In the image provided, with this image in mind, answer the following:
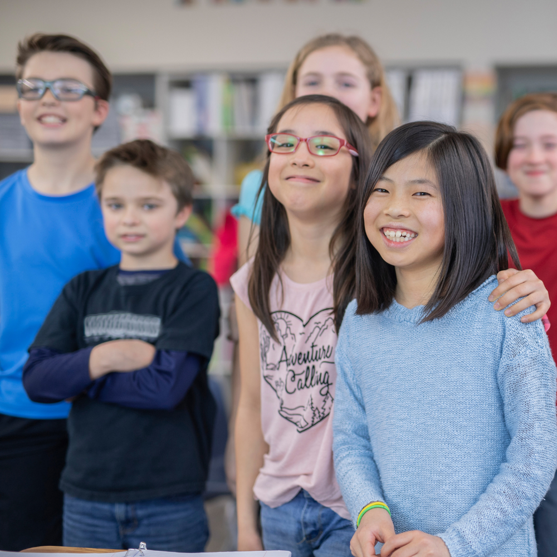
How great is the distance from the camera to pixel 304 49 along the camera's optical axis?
1792mm

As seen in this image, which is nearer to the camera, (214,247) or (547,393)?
(547,393)

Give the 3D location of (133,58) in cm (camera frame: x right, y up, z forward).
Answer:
(-104, 159, 425)

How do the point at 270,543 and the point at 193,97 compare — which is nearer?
the point at 270,543

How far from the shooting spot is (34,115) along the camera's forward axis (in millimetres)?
1595

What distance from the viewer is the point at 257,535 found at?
52.1 inches

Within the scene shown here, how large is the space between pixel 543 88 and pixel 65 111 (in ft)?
11.2

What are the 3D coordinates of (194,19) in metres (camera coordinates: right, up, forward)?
(-0.60, 1.84, 4.19)

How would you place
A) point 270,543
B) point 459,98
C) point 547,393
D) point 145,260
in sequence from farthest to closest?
point 459,98
point 145,260
point 270,543
point 547,393

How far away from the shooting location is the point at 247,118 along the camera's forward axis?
162 inches

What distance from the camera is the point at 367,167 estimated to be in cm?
129

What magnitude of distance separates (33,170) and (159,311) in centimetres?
62

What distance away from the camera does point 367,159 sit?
4.23ft

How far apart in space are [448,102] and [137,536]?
10.8ft

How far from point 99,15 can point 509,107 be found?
11.6 feet

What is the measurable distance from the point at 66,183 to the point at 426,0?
313 cm

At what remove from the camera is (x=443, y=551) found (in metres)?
0.84

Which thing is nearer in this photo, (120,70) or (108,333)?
(108,333)

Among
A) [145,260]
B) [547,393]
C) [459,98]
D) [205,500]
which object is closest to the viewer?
[547,393]

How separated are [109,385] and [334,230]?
24.5 inches

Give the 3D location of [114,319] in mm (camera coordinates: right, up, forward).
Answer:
(-400, -100, 1437)

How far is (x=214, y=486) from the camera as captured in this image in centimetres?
265

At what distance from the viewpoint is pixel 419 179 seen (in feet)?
3.25
